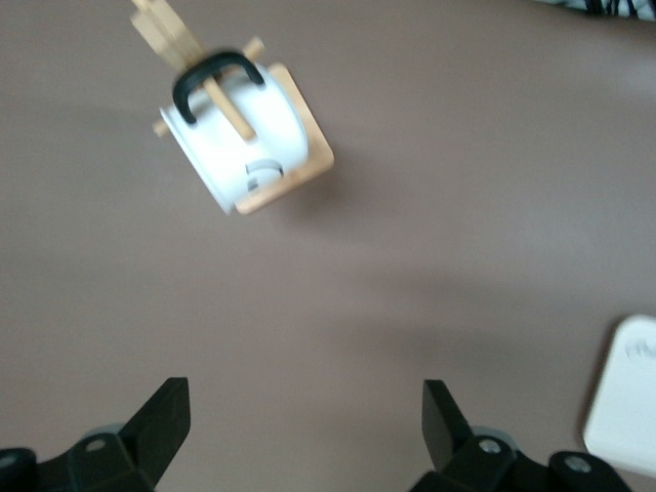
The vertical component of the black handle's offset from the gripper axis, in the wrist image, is 17.2 centimetres up.
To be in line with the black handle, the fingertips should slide 7.2 centimetres to the left.
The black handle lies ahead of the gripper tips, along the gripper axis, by 11.0 centimetres.
